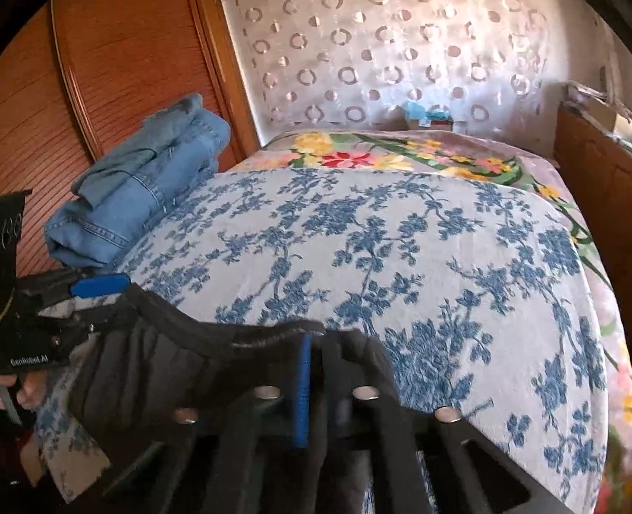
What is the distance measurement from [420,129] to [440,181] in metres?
1.500

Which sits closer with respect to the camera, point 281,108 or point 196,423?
point 196,423

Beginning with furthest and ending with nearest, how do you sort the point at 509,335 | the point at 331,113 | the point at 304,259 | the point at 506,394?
1. the point at 331,113
2. the point at 304,259
3. the point at 509,335
4. the point at 506,394

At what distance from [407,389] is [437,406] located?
0.067ft

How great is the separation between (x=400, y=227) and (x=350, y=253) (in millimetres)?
54

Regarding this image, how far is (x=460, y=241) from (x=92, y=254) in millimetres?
375

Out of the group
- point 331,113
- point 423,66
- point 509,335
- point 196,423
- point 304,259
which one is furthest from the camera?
point 331,113

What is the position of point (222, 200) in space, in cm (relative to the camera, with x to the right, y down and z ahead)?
(-12.4, -7.8, 33.8)

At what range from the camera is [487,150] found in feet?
3.044

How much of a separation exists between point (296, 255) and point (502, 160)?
3.656 feet

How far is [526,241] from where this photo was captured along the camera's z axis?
0.187 metres

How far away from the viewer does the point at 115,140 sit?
2.206 feet

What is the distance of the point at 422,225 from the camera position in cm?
22.5

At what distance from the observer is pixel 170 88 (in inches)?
32.13

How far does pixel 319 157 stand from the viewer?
1.071m

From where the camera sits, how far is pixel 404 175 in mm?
294

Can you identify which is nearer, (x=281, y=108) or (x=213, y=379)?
(x=213, y=379)

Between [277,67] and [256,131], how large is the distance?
0.623 meters

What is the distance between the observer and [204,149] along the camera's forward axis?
1.082ft

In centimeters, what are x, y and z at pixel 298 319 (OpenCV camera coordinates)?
(-1.2, 4.2, 17.6)

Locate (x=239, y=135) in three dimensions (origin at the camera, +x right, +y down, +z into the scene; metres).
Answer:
(-0.400, -0.648, 1.274)

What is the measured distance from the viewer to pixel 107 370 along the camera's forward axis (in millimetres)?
145
